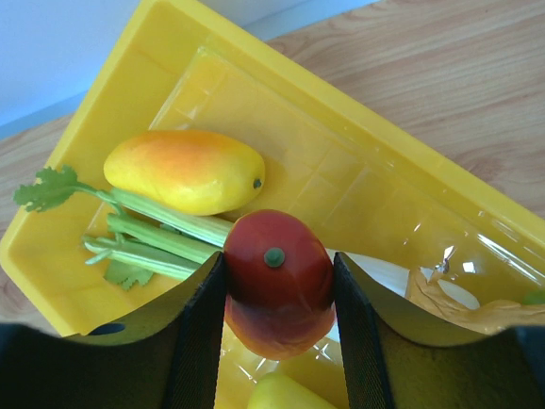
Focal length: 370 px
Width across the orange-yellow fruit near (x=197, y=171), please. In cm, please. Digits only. 5.6
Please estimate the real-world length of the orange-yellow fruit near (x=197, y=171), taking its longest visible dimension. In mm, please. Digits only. 106
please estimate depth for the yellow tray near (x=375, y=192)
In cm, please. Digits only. 25.8
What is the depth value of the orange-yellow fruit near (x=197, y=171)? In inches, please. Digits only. 9.4
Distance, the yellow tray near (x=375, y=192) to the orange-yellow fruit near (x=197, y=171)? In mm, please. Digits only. 123
